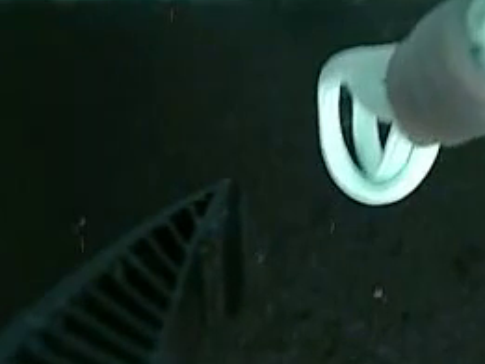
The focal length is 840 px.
point <313, 73> depth (from camera) (inches) = 11.4
point <383, 32> depth (from camera) (inches) = 11.3
depth of point <52, 188> (inches) = 11.2
distance camera to point <344, 296> (inches) = 11.3
point <112, 296>/point <190, 58> closer to camera = point <112, 296>
